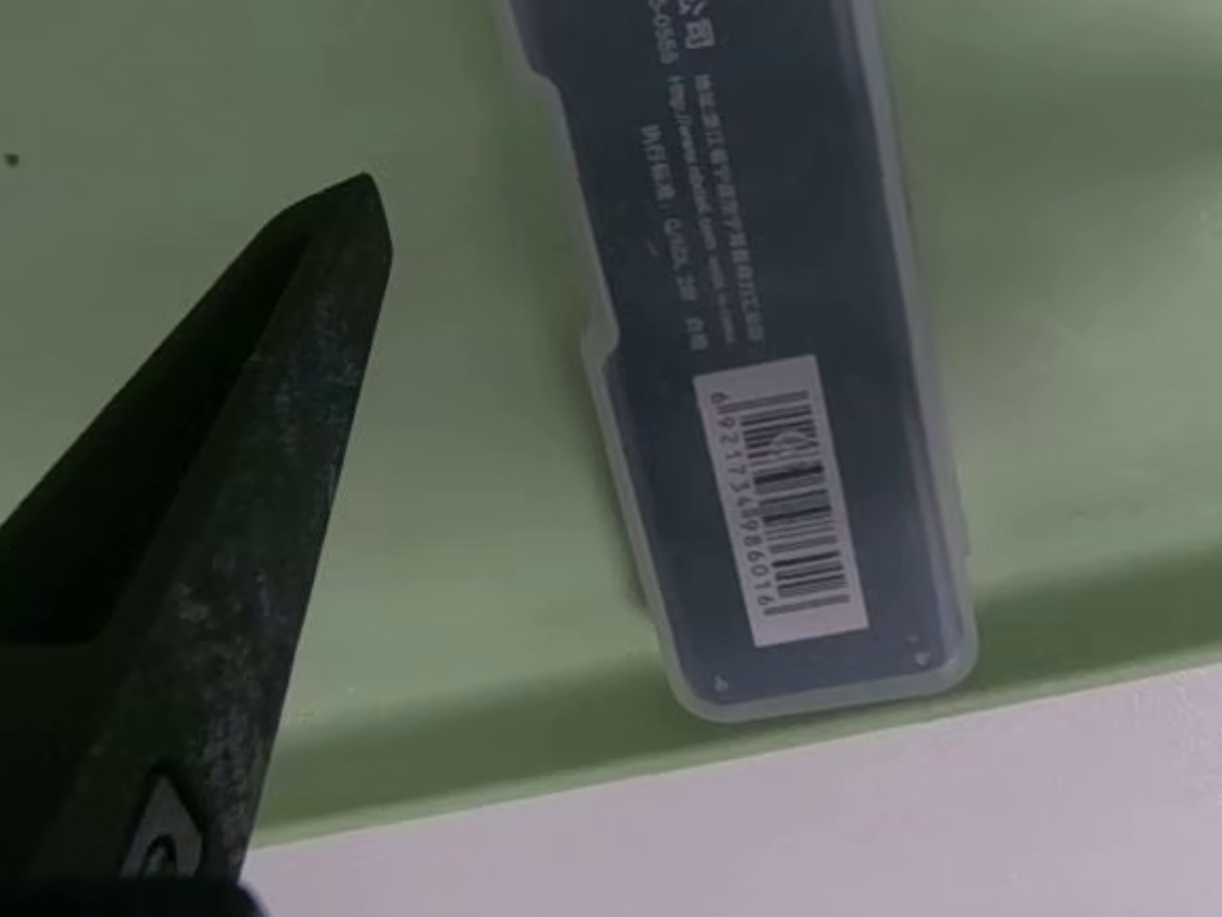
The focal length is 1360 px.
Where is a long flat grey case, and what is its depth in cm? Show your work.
Pixel: (698, 112)
Opposite edges: (563, 134), (884, 80)
Size in the image = sqrt((884 - 563)**2 + (134 - 80)**2) = 326 px
Real size ~ 3.2 cm
Depth = focal length * real size / size in the image = 1360 * 3.2 / 326 = 13.3 cm
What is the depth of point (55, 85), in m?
0.145
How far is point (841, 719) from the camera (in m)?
0.158
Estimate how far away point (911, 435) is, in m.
0.144
